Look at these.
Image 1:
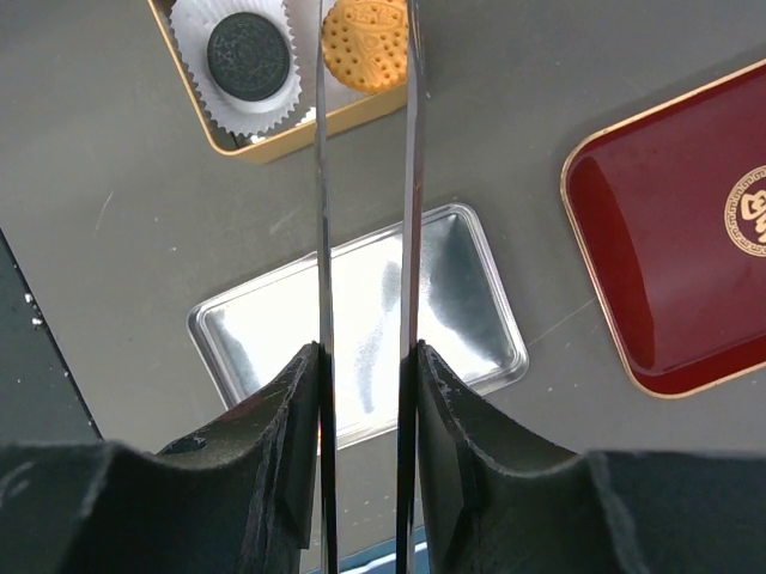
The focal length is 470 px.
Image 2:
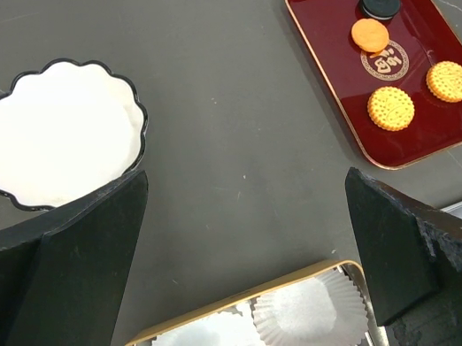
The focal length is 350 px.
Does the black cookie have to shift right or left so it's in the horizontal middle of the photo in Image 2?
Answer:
left
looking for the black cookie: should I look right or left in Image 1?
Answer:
left
